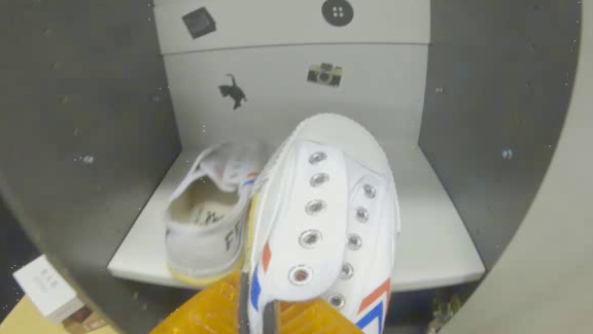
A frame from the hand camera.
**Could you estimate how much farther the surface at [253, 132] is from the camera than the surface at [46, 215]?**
0.262 m

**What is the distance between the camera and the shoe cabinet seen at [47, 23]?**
0.165 m

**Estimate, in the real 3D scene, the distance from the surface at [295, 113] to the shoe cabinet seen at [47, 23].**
0.318 m

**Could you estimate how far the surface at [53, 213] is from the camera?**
0.188 m

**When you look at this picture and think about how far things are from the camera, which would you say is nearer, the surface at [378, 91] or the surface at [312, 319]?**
the surface at [312, 319]

